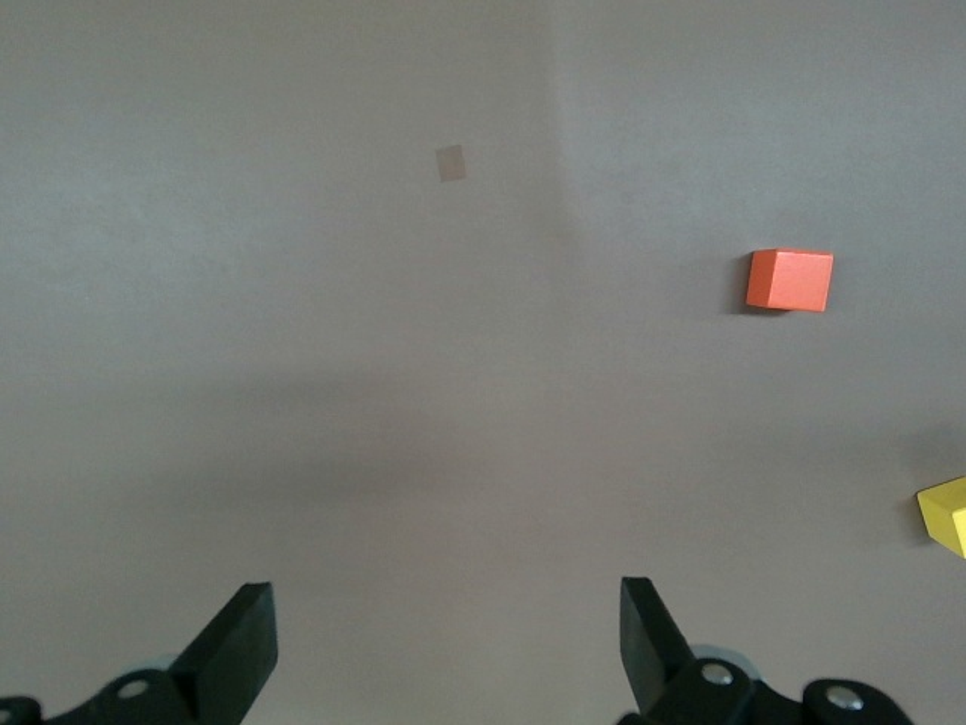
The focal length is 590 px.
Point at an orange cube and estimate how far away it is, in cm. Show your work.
Pixel: (790, 278)
Opposite edges: (787, 308), (792, 249)
Apparent span = √((792 - 787)² + (308 - 249)²) = 59 px
True span ≈ 4.8 cm
Distance = focal length · true span / apparent span = 590 · 4.8 / 59 = 48.0 cm
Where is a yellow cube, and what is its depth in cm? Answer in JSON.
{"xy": [941, 502], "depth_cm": 53.5}
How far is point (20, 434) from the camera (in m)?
0.58
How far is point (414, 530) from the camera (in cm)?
58.2
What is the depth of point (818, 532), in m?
0.57
